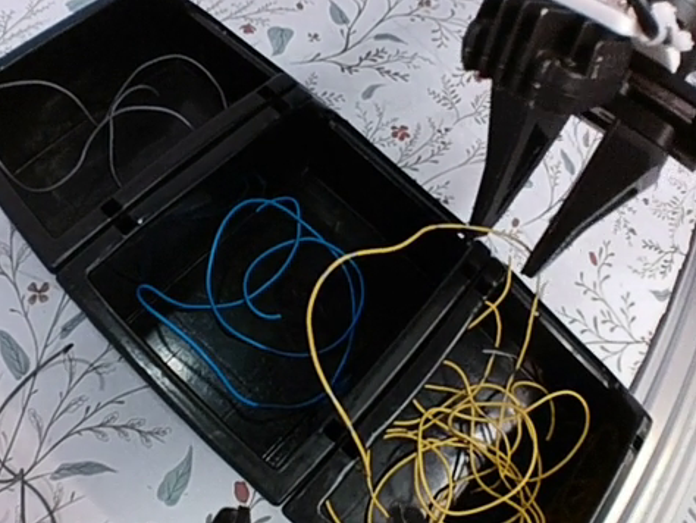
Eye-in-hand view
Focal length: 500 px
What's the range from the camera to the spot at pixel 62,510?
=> 19.7 cm.
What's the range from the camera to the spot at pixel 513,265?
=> 31.7 cm.
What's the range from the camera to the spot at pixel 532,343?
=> 27.2 cm.
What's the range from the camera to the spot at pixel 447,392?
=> 26.6 cm.
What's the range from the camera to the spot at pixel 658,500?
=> 27.9 cm.
